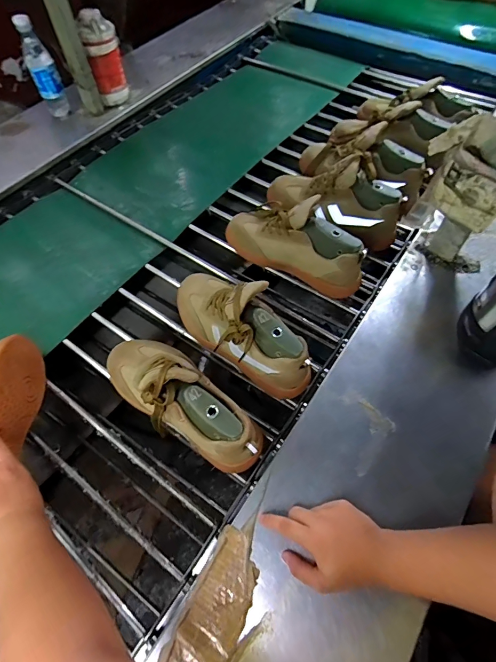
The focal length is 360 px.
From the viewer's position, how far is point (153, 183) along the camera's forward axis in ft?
2.884

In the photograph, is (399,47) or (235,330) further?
(399,47)

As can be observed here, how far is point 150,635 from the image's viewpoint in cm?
44.7

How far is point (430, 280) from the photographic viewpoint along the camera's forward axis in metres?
0.672

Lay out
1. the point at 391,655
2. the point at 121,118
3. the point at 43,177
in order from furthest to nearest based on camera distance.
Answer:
the point at 121,118, the point at 43,177, the point at 391,655

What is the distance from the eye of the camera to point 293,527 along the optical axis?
1.391 feet

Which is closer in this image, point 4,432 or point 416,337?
point 4,432

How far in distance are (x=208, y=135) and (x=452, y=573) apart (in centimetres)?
107.9

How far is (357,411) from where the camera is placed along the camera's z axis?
54.3 cm

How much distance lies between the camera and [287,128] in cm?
104.3

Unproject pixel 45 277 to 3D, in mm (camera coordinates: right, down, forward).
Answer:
(-405, -107, 728)

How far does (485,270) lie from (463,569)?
52.4cm

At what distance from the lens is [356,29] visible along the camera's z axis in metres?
1.257

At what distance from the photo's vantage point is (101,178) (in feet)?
2.959

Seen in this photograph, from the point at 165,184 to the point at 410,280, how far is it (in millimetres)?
592

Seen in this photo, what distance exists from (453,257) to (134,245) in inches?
24.83

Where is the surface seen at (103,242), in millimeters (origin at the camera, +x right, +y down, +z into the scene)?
(-313, -192, 789)

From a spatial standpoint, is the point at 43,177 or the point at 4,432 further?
the point at 43,177

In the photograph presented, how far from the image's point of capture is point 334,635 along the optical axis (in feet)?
1.368

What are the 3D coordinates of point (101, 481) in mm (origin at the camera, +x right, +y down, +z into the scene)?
(-456, 468, 1137)

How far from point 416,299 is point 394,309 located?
0.047 m

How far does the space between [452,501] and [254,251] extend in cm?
51.3

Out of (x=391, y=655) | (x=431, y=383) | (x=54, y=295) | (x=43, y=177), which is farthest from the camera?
(x=43, y=177)
